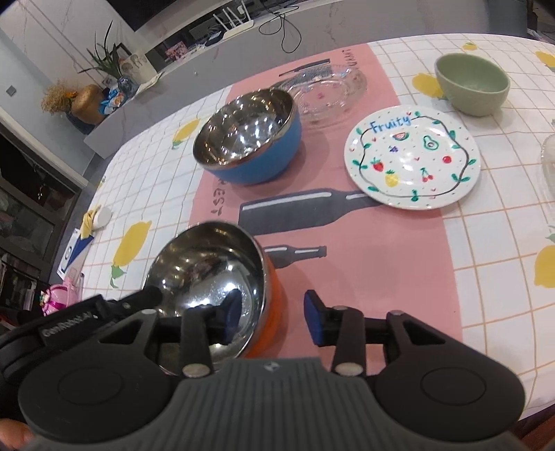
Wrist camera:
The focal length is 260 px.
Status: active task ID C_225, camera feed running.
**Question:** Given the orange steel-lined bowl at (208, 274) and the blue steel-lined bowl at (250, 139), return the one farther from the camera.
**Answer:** blue steel-lined bowl

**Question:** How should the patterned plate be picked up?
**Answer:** Gently, by its rim.

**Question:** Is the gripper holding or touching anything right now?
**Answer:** The black gripper's fingers are at the orange metal-lined bowl, with one reaching inside it and seeming to grip its rim.

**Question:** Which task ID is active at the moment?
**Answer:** The active task ID is C_225.

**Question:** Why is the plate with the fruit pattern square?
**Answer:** It isn't square; the fruit-patterned plate is round.

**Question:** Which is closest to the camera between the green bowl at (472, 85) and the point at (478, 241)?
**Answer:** point at (478, 241)

